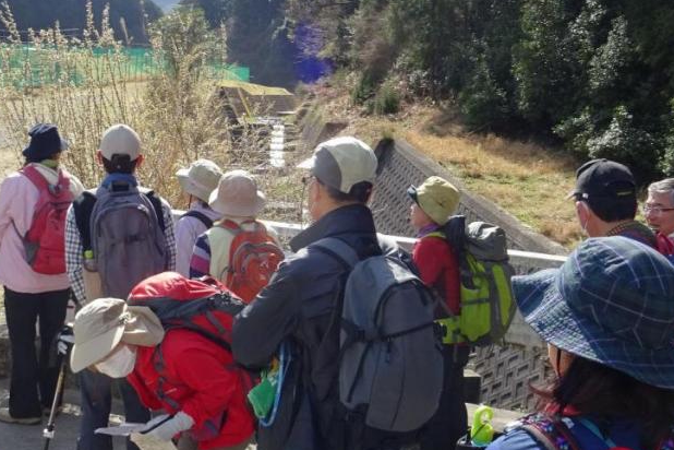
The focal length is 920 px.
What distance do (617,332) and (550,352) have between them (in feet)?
0.58

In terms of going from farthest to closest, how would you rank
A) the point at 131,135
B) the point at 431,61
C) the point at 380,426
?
the point at 431,61 → the point at 131,135 → the point at 380,426

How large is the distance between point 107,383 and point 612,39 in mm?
15599

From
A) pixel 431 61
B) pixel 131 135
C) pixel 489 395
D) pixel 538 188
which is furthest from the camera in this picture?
pixel 431 61

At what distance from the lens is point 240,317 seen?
2.88 m

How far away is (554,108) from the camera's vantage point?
64.7ft

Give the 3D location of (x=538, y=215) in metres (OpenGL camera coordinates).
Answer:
(3.01, 0.14, -13.84)

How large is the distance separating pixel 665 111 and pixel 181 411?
15.0 m

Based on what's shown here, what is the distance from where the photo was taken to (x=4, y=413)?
5411 mm

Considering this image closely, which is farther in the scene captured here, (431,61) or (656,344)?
(431,61)

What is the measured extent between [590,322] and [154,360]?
207cm

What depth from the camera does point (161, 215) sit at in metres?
4.70

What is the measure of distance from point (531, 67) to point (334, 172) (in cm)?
1781

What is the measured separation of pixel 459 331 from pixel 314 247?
69.3 inches

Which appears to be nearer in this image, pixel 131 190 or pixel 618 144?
pixel 131 190

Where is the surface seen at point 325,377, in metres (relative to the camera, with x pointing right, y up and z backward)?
(-0.04, -0.47, -2.85)

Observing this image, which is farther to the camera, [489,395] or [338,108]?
[338,108]

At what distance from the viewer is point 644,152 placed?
16170mm

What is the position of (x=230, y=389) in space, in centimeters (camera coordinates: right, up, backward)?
(-39, -60, -338)

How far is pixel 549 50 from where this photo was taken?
19.8m

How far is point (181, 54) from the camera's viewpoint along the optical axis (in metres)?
9.23

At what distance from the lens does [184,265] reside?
190 inches

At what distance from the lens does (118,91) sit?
8121 mm
